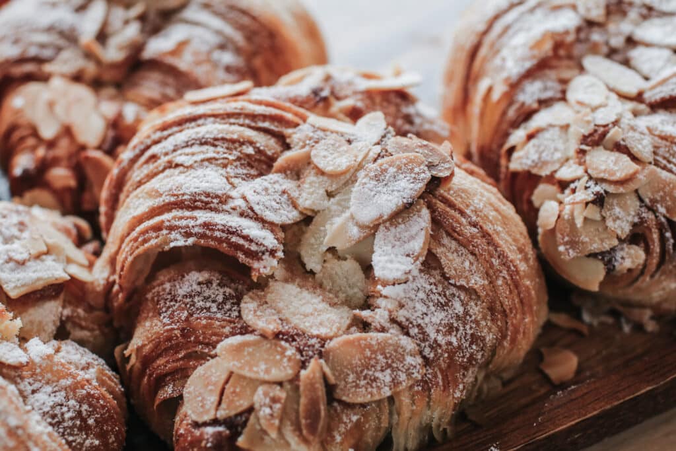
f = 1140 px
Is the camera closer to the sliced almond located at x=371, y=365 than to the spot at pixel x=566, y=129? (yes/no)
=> yes
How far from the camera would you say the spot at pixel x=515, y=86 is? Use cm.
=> 31.4
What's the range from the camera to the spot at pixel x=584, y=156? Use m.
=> 0.287
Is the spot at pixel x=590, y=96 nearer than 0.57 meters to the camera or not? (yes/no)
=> yes
